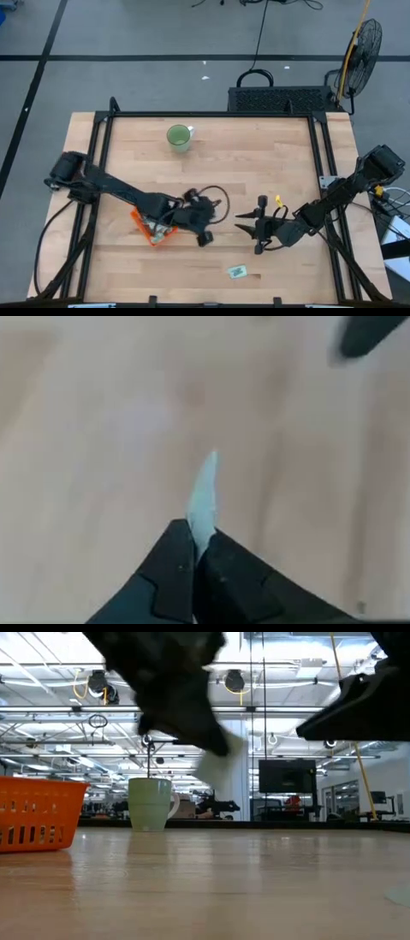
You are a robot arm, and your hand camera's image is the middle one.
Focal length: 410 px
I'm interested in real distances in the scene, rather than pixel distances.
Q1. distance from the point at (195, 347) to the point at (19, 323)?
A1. 11.1 centimetres

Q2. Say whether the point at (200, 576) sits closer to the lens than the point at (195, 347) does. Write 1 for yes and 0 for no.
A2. 1

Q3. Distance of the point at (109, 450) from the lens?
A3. 21.4 centimetres

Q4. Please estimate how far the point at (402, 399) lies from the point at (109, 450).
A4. 18.0 centimetres

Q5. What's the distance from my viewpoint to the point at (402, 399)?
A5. 26.5 centimetres

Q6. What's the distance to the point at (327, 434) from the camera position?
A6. 24.4 centimetres

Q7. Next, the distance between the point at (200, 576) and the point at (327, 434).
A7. 17.8 centimetres

